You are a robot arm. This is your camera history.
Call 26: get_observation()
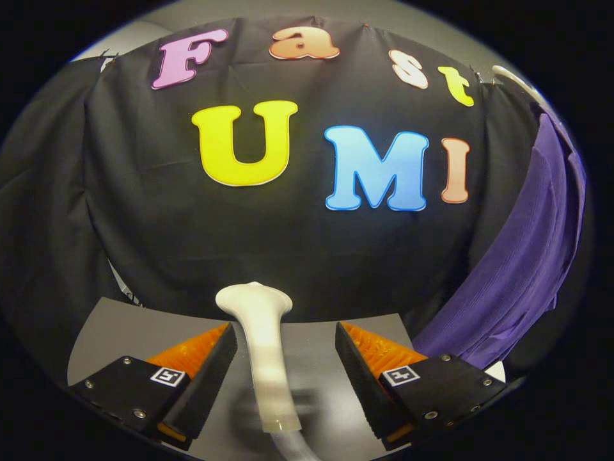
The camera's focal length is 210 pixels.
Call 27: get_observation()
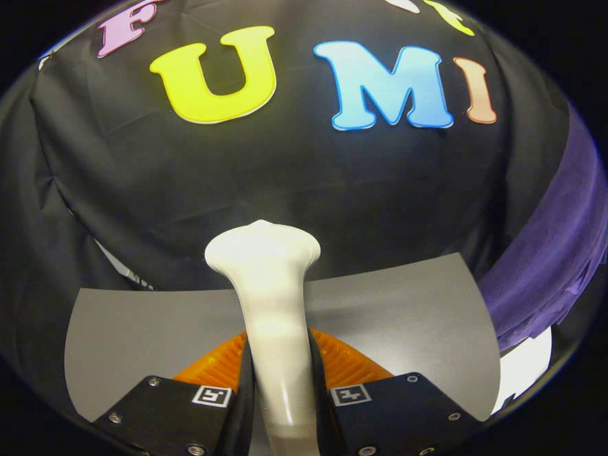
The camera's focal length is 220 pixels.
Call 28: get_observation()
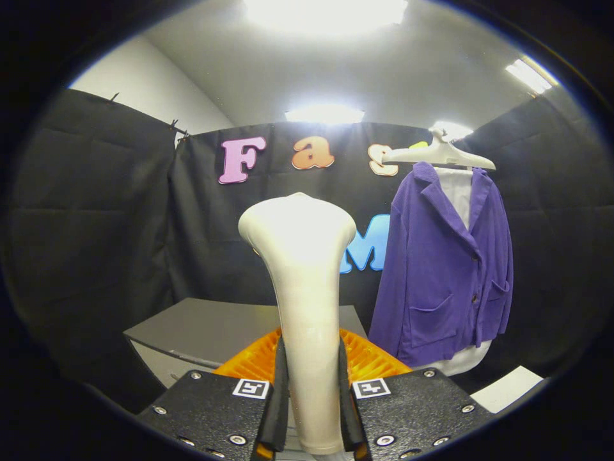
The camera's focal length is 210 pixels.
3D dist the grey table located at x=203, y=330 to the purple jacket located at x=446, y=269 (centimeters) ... 58
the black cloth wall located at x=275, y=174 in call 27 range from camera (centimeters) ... 57
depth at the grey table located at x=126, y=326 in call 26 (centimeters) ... 21
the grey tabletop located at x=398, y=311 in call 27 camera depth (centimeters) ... 19
